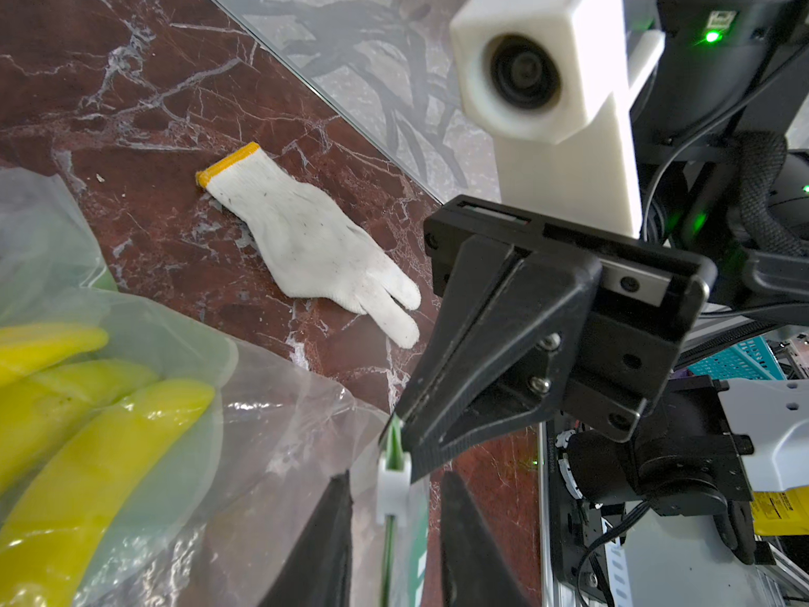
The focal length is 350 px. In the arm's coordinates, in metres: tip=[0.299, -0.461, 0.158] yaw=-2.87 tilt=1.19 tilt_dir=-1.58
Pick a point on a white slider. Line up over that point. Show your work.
White slider: pixel (394, 484)
Where the gripper would land: (247, 529)
Error right in the image ≈ -0.002 m
Error up in the image ≈ 0.001 m
Image right, in the arm's axes = (cos(yaw), sin(yaw)) = (cos(-2.87), sin(-2.87)) = (-0.963, -0.268)
Image up, in the arm's axes = (-sin(yaw), cos(yaw)) = (0.268, -0.963)
Move = error right × image right + error up × image up = -0.002 × (-0.963, -0.268) + 0.001 × (0.268, -0.963) = (0.002, 0.000) m
Goal = tip + move = (0.299, -0.461) + (0.002, 0.000) = (0.301, -0.461) m
Length of the move = √(0.002² + 0.000²) = 0.002 m
Lined up before moving (within 0.02 m)? 0.002 < 0.02, so yes
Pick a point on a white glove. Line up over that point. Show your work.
White glove: pixel (320, 250)
Where the gripper would land: (247, 529)
Error right in the image ≈ 0.010 m
Error up in the image ≈ 0.181 m
Image right, in the arm's axes = (cos(yaw), sin(yaw)) = (cos(-2.87), sin(-2.87)) = (-0.963, -0.268)
Image up, in the arm's axes = (-sin(yaw), cos(yaw)) = (0.268, -0.963)
Move = error right × image right + error up × image up = 0.010 × (-0.963, -0.268) + 0.181 × (0.268, -0.963) = (0.039, -0.177) m
Goal = tip + move = (0.299, -0.461) + (0.039, -0.177) = (0.338, -0.638) m
Length of the move = √(0.039² + (-0.177)²) = 0.181 m
Lined up before moving (within 0.02 m)? 0.181 ≥ 0.02, so no
